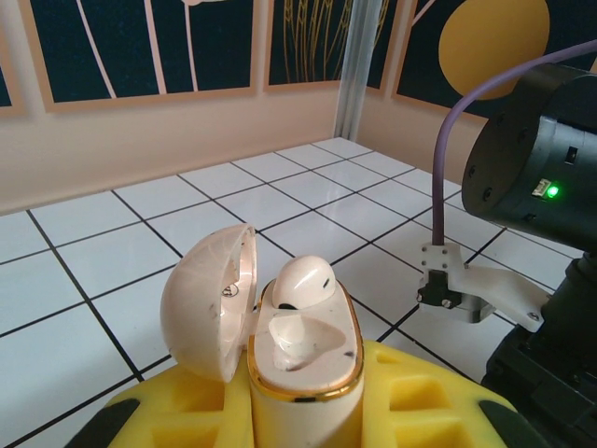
foreground pick, point (373,385) vs point (110,379): point (373,385)
sensor-to-point (379,225) distance (m): 0.505
farther of point (35,280) and point (159,183): point (159,183)
straight-line distance point (255,21) to point (270,146) (m): 0.227
point (270,146) distance from lens (m): 0.746
